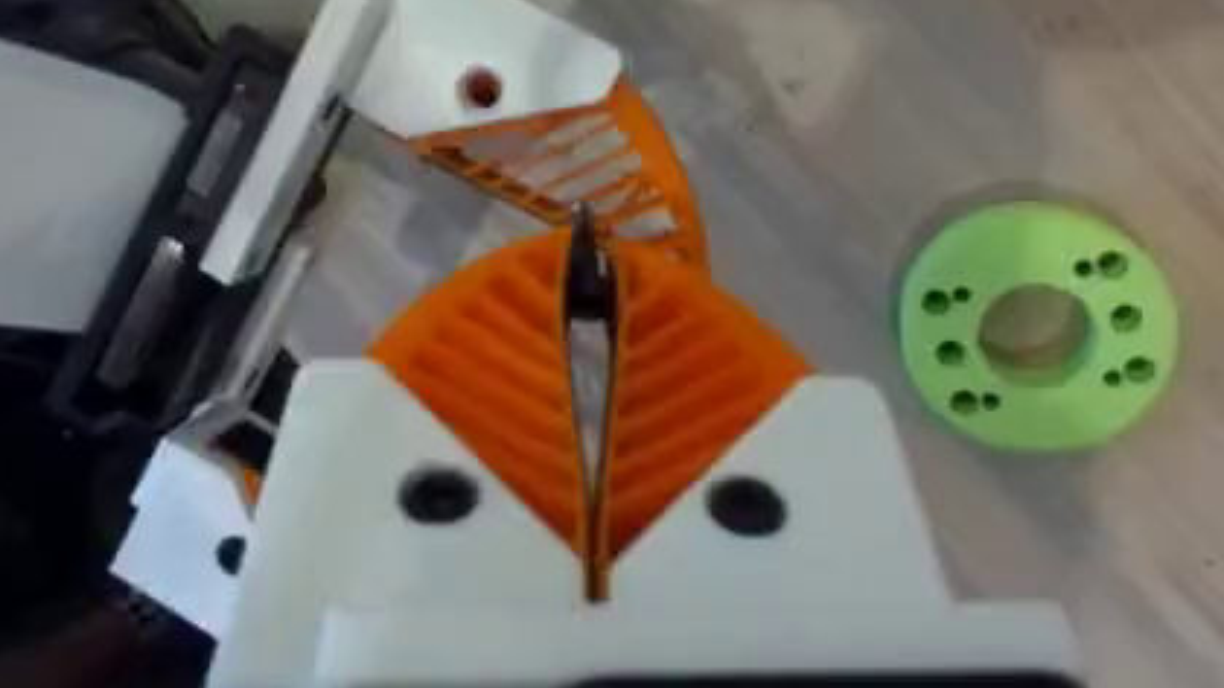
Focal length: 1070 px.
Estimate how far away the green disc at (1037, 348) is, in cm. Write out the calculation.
Physical size: about 8.9 cm
Edge pixels: (1037, 202), (1037, 450)
Apparent size = 450 - 202 = 248 px
Distance from the camera = focal length * physical size / apparent size = 1070 * 8.9 / 248 = 38.4 cm
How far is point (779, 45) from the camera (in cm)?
38.7
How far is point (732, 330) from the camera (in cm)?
17.2
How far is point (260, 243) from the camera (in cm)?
24.2
